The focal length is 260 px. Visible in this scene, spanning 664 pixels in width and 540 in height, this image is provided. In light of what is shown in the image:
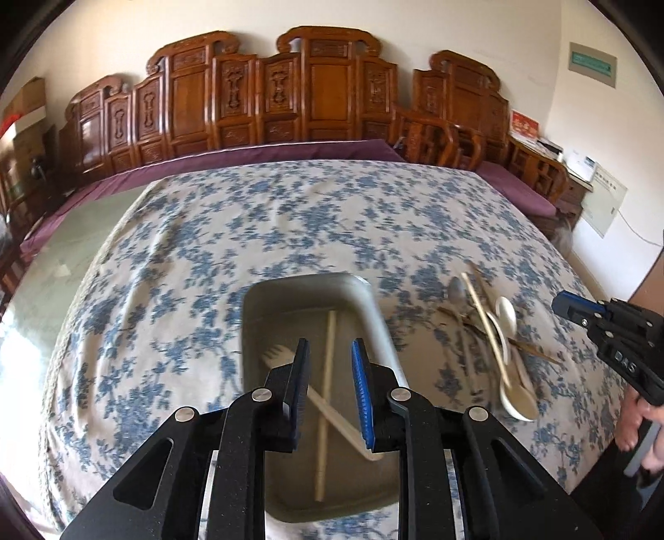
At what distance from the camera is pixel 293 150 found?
0.978m

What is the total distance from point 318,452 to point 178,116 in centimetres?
143.9

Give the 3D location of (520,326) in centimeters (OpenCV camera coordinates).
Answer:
(26.3, 6.0, 28.1)

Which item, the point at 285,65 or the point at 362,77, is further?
the point at 362,77

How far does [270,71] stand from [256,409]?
135.7 centimetres

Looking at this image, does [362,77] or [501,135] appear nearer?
[362,77]

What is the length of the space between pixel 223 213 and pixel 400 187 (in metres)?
0.376

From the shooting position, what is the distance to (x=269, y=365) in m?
0.235

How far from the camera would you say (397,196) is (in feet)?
1.626

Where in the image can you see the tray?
(369, 300)

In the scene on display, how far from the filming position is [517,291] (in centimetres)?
32.6

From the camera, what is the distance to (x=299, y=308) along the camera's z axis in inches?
10.85

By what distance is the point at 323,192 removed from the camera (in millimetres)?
486

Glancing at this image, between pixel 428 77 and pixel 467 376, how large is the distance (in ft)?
4.785

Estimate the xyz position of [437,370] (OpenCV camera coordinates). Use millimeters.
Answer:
(111, 92, 240)

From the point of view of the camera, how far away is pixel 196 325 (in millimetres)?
261

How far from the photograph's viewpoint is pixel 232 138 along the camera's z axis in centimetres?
104.3

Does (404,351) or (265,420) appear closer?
(265,420)
